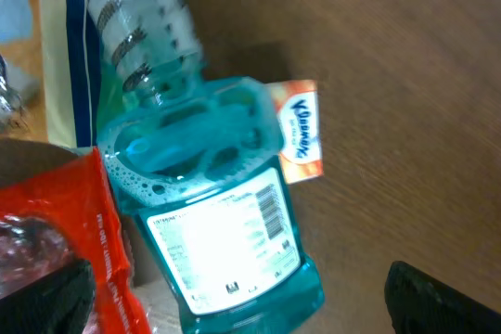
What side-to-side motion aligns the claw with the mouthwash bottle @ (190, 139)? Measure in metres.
Just about 0.018 m to the left.
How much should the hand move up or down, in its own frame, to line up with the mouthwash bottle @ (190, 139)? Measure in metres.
Shift 0.033 m up.
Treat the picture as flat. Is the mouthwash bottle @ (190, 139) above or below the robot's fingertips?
The mouthwash bottle @ (190, 139) appears above the robot's fingertips in the picture.
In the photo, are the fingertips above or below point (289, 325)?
The fingertips appear above point (289, 325) in the photo.
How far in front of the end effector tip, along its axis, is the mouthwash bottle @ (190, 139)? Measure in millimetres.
36 mm along the approach axis.
